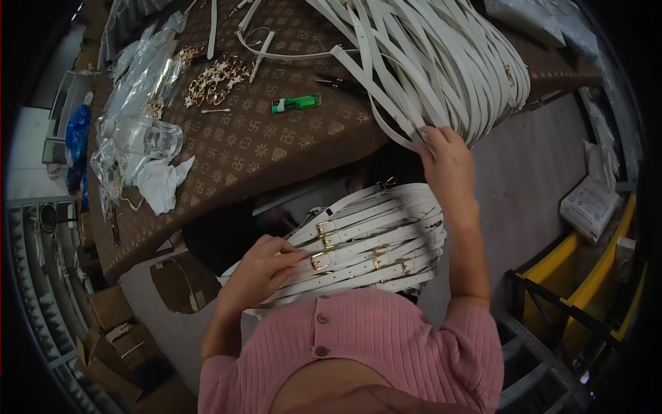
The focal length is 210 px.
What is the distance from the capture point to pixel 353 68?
240 millimetres

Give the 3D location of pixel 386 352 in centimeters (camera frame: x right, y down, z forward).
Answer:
(5.8, 15.1, 17.8)

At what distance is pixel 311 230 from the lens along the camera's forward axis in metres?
0.36

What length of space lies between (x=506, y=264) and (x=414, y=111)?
1211mm

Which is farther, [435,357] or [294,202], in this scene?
[294,202]

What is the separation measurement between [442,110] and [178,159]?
1.593 feet

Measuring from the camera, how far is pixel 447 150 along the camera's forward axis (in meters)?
0.22

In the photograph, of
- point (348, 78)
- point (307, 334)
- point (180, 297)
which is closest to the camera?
point (307, 334)

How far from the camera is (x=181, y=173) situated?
13.33 inches

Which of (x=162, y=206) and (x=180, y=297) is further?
(x=180, y=297)

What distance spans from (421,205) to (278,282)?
297 mm

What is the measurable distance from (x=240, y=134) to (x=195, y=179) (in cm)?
12.2

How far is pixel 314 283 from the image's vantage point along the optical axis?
309 mm

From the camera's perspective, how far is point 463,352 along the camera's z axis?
14.5cm

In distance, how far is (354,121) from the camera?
0.29 metres

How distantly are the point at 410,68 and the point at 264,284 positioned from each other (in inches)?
14.30

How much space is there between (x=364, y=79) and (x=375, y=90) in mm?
22

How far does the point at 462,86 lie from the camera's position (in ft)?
0.74

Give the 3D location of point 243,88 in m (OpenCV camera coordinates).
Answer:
(-0.155, -0.214, 0.313)

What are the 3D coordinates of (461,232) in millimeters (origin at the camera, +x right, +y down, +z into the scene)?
(176, 34, 243)

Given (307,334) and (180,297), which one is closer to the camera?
(307,334)

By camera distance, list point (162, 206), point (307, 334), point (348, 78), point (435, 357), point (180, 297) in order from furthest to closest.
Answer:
point (180, 297)
point (162, 206)
point (348, 78)
point (307, 334)
point (435, 357)

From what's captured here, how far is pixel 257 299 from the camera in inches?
10.33
